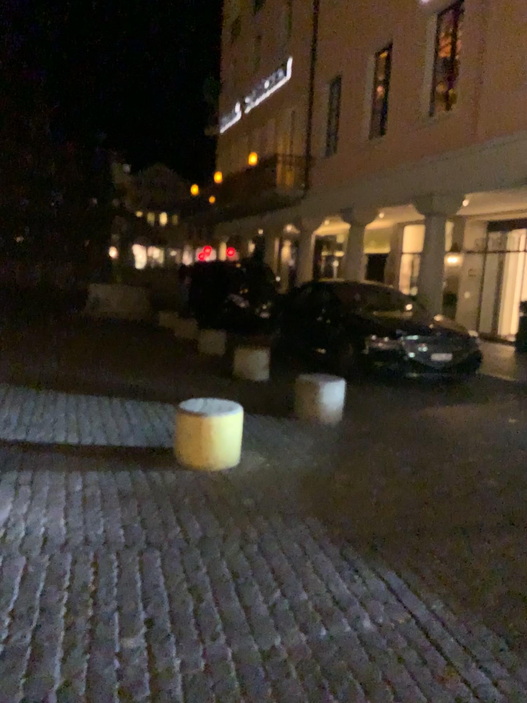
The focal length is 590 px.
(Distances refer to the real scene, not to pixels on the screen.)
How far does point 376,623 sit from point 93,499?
1.89 m

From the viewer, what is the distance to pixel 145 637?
2.29m

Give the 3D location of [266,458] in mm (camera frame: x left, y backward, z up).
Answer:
(-30, -4578, -889)

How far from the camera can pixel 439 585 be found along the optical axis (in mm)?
2855

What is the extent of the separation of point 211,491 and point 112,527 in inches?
31.4

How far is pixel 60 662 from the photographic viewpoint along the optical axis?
6.94ft

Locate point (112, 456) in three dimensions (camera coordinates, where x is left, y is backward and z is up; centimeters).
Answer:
(111, -439, -83)

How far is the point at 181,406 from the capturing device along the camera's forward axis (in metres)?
4.36

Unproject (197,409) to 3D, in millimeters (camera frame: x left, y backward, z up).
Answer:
(473, -4312, -477)

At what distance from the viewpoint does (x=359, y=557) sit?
3092 mm

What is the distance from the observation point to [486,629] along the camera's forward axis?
2496 millimetres

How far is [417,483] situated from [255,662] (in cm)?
237

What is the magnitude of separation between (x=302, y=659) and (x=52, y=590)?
1.13 m

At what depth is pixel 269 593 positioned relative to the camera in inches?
105

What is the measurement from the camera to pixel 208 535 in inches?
127

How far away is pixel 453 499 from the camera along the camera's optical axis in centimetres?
398
